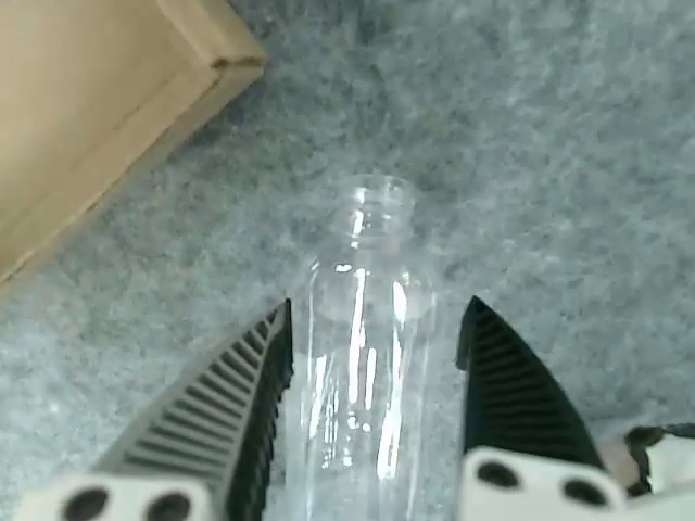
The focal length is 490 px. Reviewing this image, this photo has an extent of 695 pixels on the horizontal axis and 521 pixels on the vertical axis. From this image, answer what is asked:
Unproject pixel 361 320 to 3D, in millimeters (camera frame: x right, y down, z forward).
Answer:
(5, 18, 154)

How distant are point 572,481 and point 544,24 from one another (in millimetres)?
97

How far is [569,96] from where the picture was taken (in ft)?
0.394

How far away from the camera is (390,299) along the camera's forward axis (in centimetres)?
15.0

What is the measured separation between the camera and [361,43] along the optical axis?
0.121 m

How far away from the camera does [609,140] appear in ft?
0.403

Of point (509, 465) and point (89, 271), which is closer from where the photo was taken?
point (509, 465)

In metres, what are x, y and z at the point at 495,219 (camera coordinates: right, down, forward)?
(0.041, -0.012, 0.136)

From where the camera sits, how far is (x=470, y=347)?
0.364 feet

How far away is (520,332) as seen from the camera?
0.150 meters

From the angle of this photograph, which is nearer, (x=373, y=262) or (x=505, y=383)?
(x=505, y=383)

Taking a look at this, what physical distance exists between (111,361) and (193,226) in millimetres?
59

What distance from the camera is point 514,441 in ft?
0.273

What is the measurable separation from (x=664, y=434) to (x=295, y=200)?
5.49 inches

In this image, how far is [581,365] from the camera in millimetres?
151

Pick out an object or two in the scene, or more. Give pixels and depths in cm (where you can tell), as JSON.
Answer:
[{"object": "uncapped clear bottle", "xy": [364, 359]}, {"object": "cardboard box", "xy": [99, 109], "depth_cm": 13.6}]

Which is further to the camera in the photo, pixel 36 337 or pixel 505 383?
pixel 36 337
